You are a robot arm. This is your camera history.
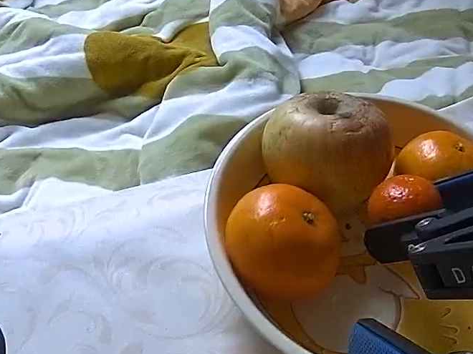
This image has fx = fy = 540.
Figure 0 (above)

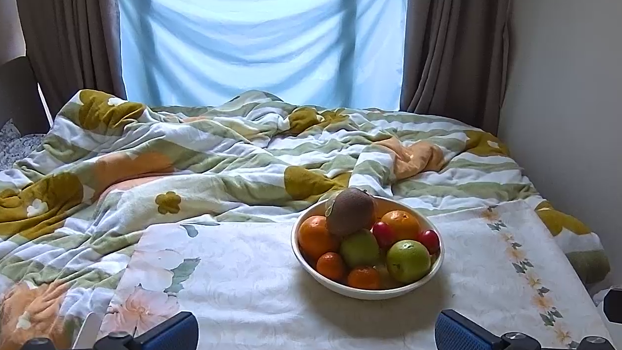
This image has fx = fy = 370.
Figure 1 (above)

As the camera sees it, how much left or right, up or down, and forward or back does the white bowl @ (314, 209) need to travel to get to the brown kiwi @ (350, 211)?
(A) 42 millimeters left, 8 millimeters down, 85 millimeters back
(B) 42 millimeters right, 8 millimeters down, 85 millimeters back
(B)
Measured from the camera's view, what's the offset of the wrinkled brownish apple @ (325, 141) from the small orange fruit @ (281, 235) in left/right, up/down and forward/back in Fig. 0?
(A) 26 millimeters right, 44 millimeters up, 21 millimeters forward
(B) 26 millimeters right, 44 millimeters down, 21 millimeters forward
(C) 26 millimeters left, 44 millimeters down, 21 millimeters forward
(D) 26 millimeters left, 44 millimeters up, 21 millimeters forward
(A)
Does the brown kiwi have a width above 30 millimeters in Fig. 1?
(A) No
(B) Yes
(B)
